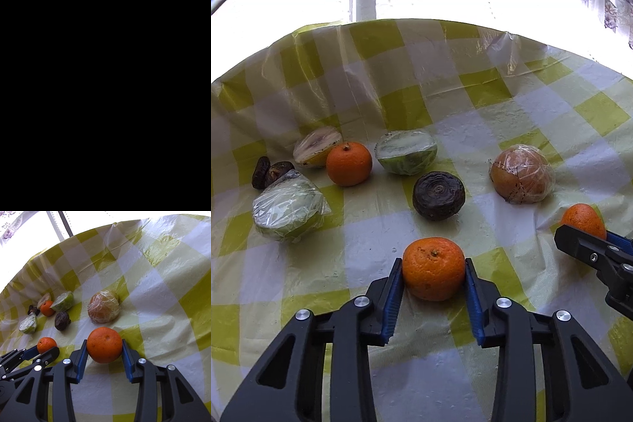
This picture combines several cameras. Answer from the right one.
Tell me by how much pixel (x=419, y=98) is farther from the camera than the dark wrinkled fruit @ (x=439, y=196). 7.1 centimeters.
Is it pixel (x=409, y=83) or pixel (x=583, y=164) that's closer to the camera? Pixel (x=583, y=164).
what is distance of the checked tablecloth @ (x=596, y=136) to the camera 13.9 centimeters.
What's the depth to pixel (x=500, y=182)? 16.8 centimeters.
